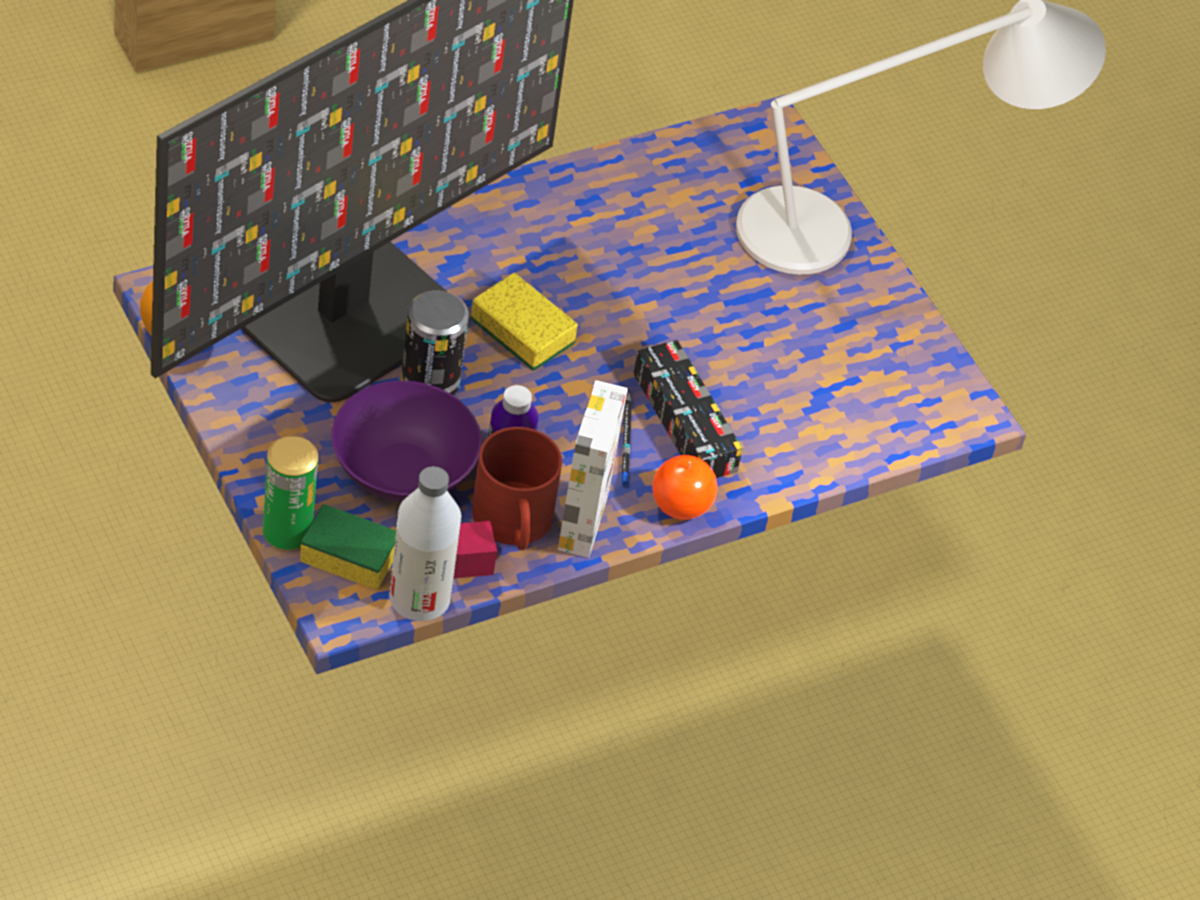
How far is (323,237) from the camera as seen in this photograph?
3902 millimetres

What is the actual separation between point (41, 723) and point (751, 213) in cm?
116.3

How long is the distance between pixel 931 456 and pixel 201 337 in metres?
0.829

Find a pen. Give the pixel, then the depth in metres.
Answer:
[626, 440], 3.989 metres

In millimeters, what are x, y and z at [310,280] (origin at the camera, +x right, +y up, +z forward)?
(-317, 186, 3939)

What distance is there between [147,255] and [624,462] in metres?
1.407

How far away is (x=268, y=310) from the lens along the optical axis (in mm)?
3917

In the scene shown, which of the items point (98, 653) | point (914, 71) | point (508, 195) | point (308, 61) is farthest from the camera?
point (914, 71)

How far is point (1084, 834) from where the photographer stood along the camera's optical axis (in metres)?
4.690

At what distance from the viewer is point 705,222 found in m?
4.233

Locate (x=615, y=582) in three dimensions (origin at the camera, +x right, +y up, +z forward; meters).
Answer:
(0.021, -0.180, 4.874)

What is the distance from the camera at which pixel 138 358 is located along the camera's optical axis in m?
5.038

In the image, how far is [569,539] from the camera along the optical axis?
3.869 metres

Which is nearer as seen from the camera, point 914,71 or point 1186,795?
point 1186,795

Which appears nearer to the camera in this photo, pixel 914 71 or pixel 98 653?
pixel 98 653

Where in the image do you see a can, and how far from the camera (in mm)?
[289,491], 3765 mm

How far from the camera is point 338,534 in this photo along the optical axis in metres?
3.822

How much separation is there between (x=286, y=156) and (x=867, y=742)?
139.3 cm

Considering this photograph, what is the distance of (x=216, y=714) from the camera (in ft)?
15.283
